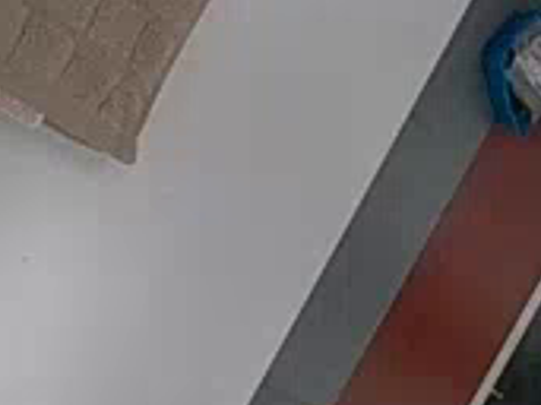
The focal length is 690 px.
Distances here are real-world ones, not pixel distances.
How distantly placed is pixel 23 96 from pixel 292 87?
0.185 m

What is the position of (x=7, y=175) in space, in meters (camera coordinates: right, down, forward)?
(-0.122, -0.013, 0.305)

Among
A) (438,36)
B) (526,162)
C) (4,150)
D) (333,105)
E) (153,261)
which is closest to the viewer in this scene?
(4,150)

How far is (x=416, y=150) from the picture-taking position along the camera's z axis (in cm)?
199.6

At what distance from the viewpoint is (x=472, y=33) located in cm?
199.9

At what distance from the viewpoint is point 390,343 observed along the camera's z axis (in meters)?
2.233

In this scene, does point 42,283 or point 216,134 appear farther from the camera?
point 216,134

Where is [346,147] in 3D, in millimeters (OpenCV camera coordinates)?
(47, -36, 473)

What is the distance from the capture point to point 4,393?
0.341 m

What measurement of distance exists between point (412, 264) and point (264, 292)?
1.760 metres

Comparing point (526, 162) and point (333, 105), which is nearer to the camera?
point (333, 105)

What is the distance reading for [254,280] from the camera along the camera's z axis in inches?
17.81

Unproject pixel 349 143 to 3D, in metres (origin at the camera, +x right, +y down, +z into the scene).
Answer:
(0.049, -0.039, 0.474)

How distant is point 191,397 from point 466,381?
2.422 metres

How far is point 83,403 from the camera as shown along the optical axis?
38.1 cm

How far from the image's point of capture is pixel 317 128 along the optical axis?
448mm

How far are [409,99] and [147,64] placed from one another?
23.0cm

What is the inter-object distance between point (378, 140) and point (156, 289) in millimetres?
192

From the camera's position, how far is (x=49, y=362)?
0.355 meters

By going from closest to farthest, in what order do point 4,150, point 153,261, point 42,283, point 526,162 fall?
point 4,150 → point 42,283 → point 153,261 → point 526,162

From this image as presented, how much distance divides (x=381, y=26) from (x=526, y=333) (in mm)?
2681

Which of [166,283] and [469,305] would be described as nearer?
[166,283]

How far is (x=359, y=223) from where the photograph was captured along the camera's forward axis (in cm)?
191.9
